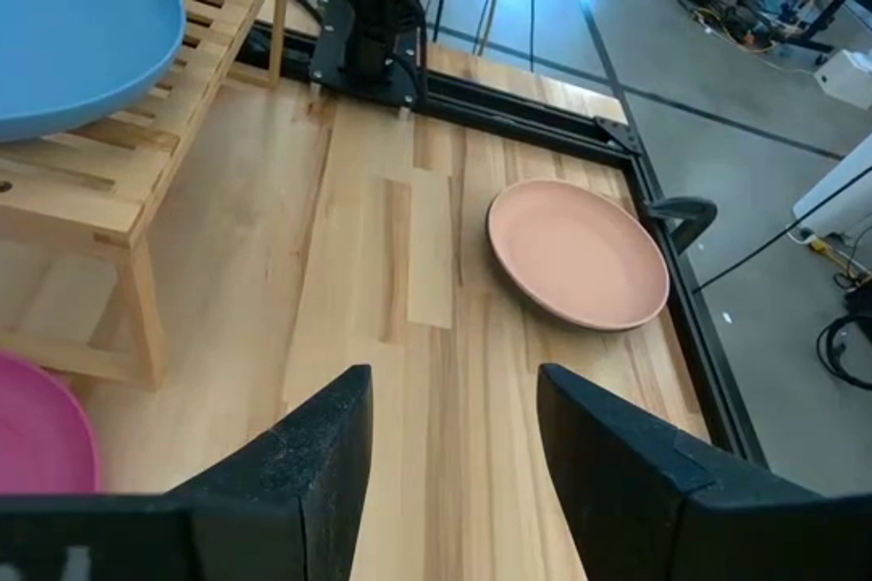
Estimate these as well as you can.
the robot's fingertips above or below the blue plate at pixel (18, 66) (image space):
below
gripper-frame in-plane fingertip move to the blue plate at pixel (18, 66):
left by 8.2 inches; up by 2.8 inches
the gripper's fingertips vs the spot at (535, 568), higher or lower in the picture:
higher
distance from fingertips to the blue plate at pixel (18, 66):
11.3 inches
